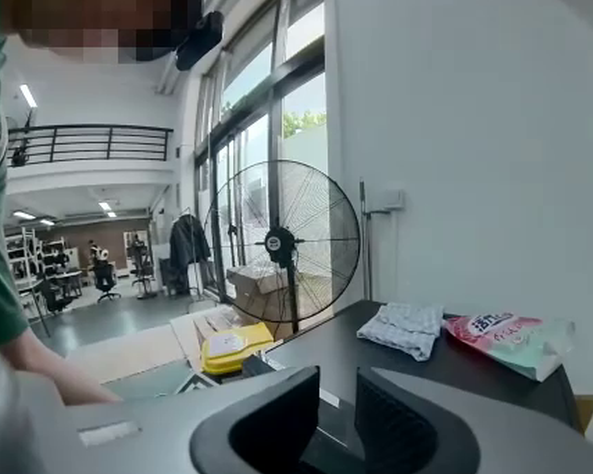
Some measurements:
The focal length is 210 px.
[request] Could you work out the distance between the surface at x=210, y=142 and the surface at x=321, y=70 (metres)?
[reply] 2.11
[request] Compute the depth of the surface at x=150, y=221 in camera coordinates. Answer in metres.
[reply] 4.71
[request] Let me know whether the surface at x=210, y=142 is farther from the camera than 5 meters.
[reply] No
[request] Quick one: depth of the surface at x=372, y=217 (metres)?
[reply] 0.95
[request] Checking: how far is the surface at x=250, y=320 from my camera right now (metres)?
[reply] 1.49
